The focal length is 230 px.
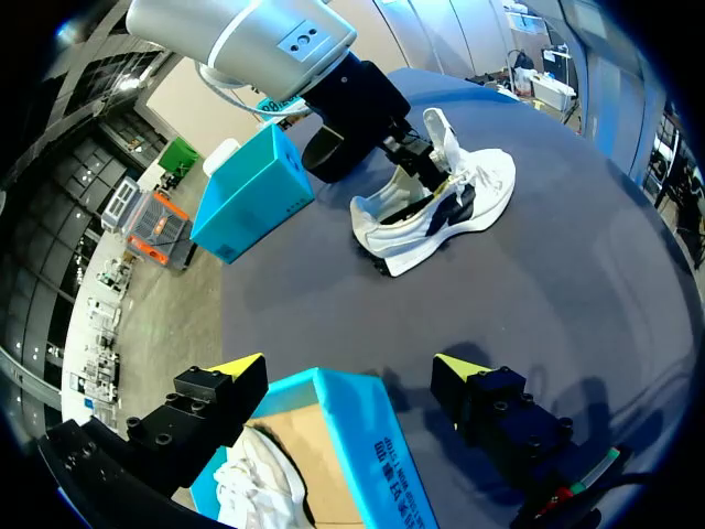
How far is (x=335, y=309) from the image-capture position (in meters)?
0.37

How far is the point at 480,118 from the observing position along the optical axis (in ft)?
1.35

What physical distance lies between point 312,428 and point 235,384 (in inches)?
11.00

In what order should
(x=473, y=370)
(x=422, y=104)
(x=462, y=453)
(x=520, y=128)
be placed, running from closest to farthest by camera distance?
(x=473, y=370)
(x=462, y=453)
(x=520, y=128)
(x=422, y=104)

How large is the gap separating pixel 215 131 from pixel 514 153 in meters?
2.75

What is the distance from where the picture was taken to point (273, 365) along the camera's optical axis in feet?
1.21

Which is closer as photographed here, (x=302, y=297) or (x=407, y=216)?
(x=407, y=216)

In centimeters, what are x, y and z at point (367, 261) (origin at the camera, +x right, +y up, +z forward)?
(2.7, 1.3, 37.9)

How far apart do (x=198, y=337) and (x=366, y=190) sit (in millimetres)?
2202

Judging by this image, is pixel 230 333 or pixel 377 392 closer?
pixel 377 392

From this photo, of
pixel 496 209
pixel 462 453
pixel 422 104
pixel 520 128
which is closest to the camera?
pixel 462 453

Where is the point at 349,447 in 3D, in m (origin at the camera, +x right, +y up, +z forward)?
(-0.001, -0.135, 0.140)

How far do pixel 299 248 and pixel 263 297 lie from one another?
125 mm

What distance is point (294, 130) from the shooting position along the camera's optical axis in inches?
34.32

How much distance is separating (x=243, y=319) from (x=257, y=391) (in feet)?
1.36

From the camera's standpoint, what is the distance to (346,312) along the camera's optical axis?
1.161 ft

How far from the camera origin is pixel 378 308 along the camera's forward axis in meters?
0.33

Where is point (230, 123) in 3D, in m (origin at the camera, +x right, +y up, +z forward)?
(-1.305, 1.588, 1.921)

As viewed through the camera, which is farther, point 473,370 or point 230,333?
point 230,333

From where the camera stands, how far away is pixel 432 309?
0.969ft

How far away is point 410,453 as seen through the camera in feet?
0.71

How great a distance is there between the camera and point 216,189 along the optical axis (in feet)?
2.24

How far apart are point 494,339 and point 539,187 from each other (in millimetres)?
272
